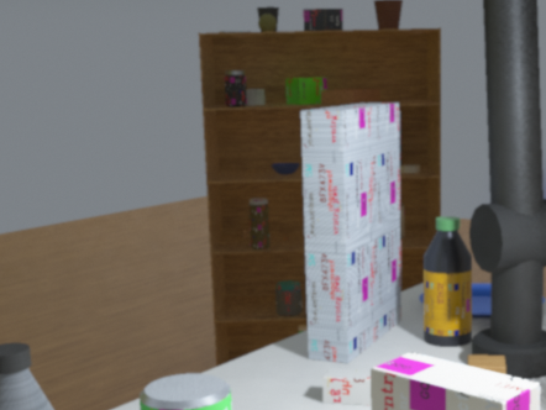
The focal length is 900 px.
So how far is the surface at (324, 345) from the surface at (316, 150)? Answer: 23.5 cm
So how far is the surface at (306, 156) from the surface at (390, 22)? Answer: 175.3 cm
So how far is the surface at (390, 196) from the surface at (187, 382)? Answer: 57.0 cm
